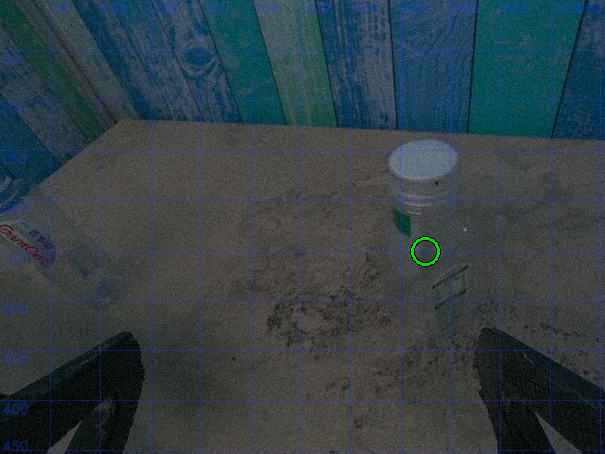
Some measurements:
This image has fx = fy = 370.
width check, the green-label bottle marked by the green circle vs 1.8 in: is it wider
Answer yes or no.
yes
